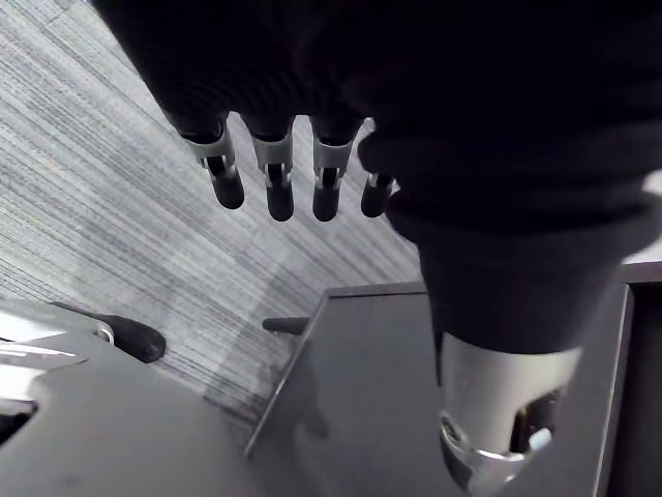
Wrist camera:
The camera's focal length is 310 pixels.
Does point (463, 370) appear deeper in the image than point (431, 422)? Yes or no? no
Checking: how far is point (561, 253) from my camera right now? 44 millimeters
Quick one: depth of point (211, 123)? 104 millimeters
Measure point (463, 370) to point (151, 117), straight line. 689 millimeters
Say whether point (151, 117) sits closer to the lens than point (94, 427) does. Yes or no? no
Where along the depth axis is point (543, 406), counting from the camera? 61 millimeters
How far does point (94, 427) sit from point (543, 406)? 160 millimeters
